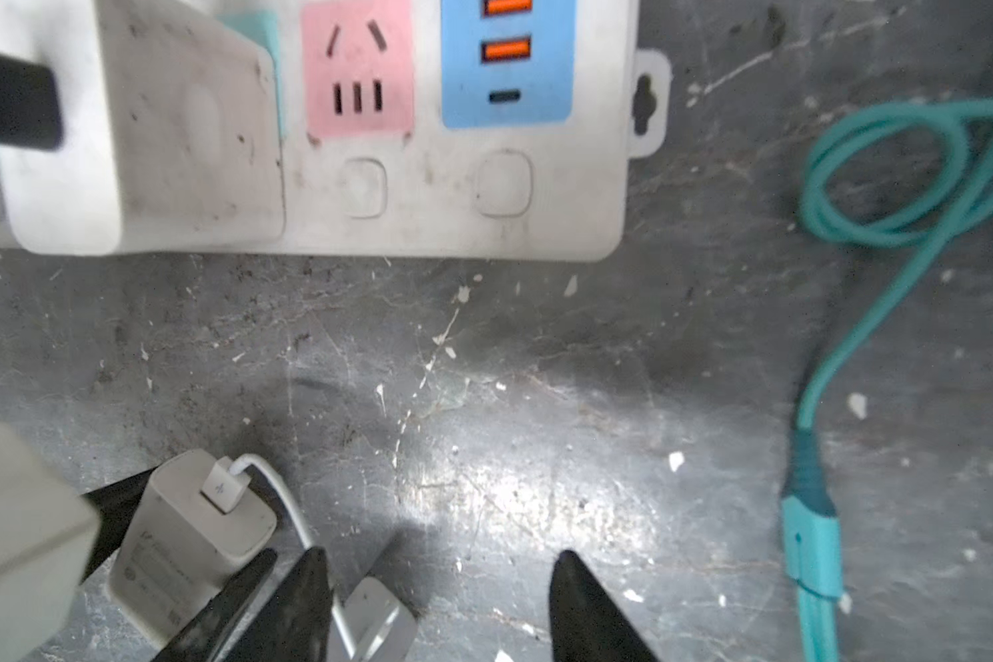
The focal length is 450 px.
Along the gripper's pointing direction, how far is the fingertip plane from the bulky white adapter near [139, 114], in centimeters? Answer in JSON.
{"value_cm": 3.7}
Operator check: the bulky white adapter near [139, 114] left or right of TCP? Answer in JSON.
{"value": "left"}
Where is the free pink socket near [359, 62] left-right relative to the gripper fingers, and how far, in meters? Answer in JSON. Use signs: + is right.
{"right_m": -0.021}
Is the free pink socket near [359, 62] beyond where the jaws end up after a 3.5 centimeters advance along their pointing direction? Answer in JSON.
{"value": true}
